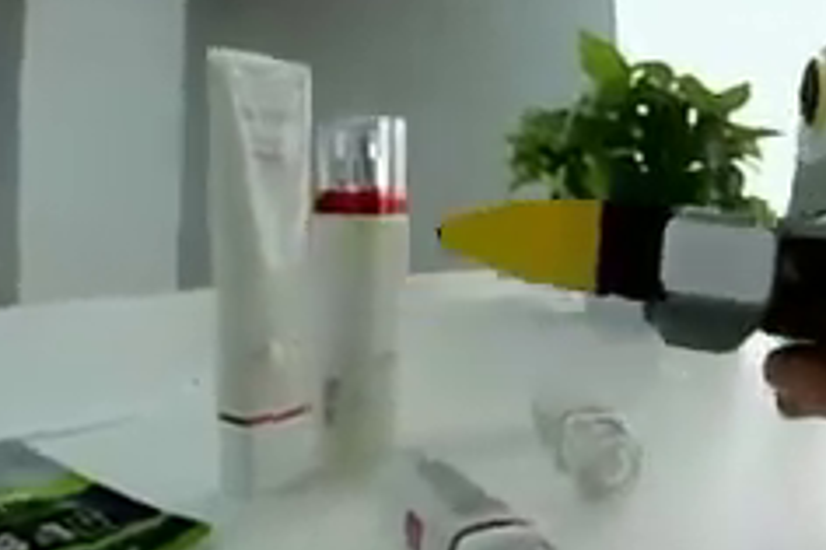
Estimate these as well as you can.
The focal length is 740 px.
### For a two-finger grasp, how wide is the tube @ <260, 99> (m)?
0.039 meters.

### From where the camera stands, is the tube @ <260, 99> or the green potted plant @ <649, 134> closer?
The tube.

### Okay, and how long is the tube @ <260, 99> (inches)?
7.2 inches.

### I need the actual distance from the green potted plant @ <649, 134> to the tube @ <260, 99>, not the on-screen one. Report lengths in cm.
71.5 centimeters.

